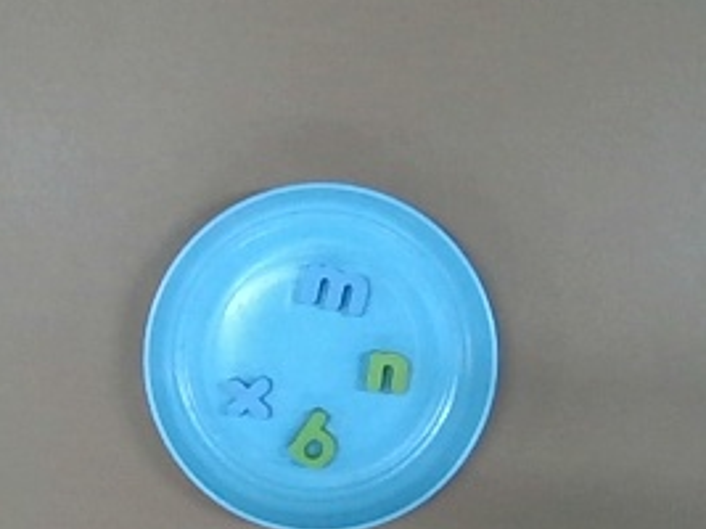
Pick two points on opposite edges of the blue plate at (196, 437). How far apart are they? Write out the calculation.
Actual size ≈ 20.1 cm
Opposite edges: (144, 359), (498, 359)
Apparent size = 498 − 144 = 354 px
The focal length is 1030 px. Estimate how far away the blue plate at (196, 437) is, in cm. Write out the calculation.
Distance = focal length × actual size ÷ apparent size = 1030 × 20.1 ÷ 354 = 58.5 cm
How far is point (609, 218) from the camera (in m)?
0.601
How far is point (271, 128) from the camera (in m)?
0.597
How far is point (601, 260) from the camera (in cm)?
60.3
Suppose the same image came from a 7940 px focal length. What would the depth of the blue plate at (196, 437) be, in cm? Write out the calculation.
Distance = focal length × actual size ÷ apparent size = 7940 × 20.1 ÷ 354 = 450.8 cm
